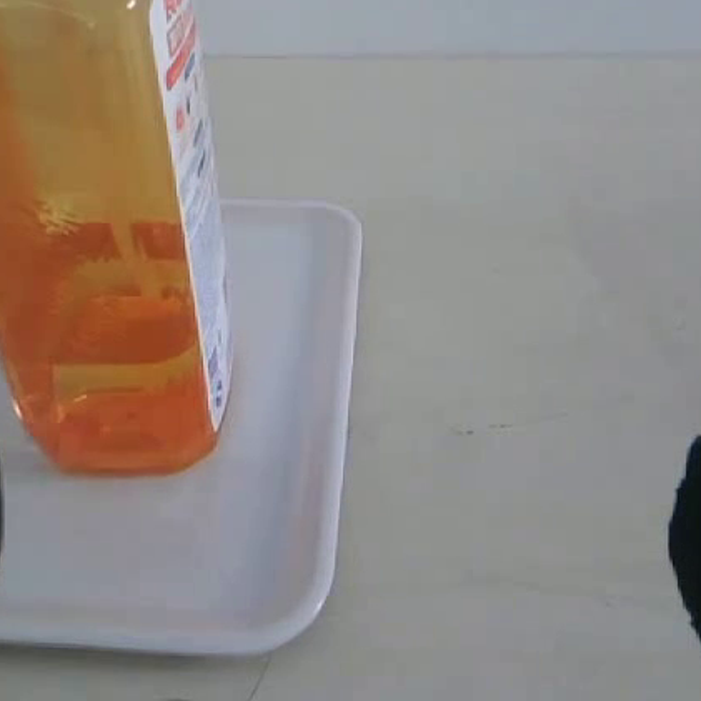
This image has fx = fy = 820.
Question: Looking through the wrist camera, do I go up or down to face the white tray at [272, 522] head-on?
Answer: down

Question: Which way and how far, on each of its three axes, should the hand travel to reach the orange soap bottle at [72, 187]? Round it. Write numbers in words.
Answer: left by eight centimetres, up by one centimetre, forward by fourteen centimetres

